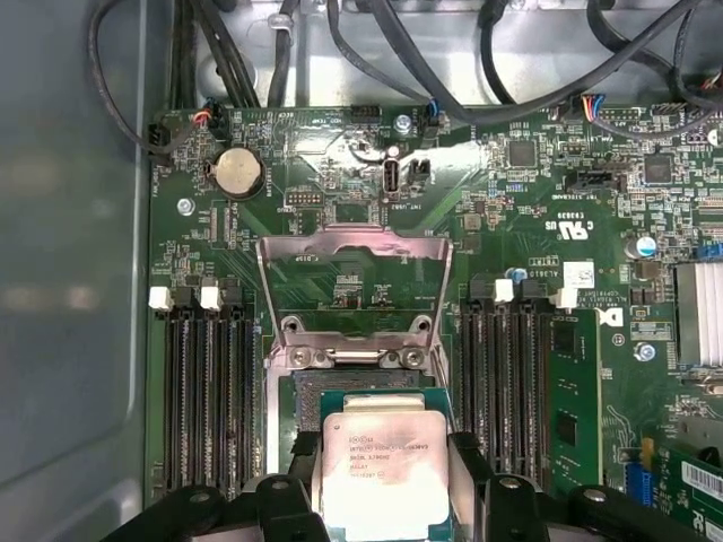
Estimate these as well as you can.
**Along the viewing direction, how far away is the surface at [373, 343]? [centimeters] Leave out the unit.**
18.5

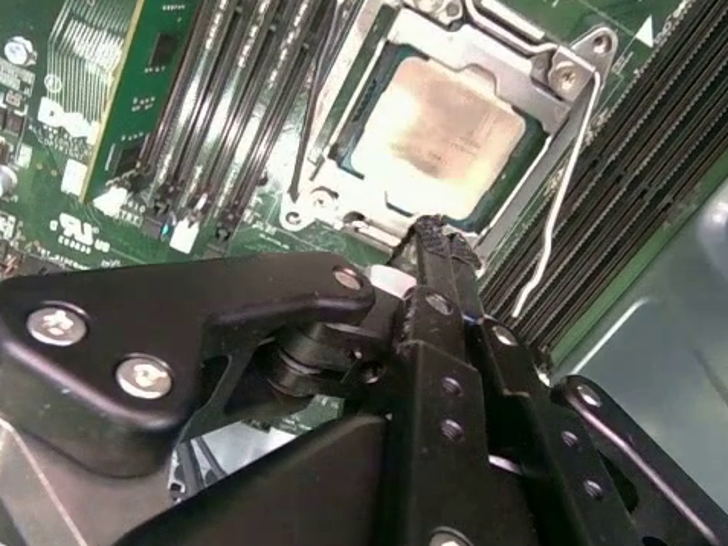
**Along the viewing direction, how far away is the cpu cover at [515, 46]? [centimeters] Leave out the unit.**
17.1

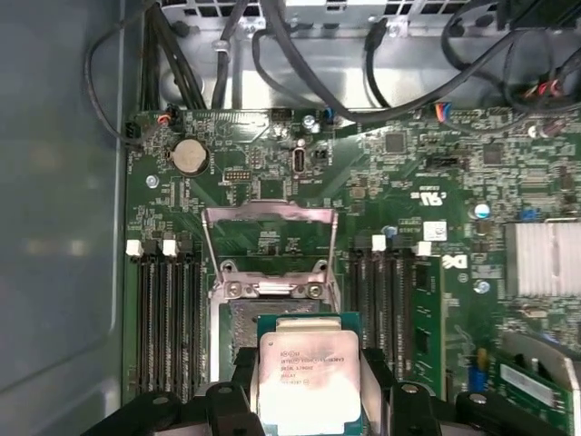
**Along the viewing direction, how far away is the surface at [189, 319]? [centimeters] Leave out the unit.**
20.9

